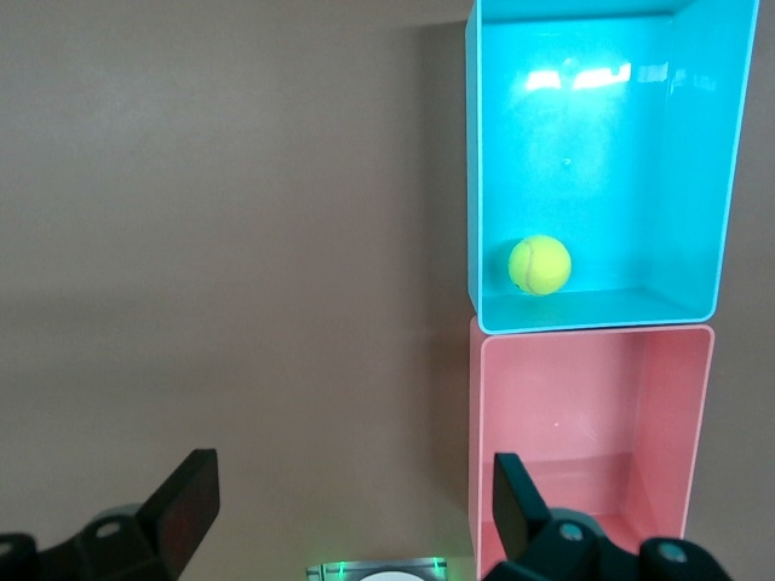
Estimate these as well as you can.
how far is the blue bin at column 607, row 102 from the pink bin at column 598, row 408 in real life 0.37 m
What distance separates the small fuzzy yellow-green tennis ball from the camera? 0.49 m
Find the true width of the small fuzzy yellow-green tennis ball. 0.06 m
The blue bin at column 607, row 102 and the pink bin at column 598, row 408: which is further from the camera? The pink bin
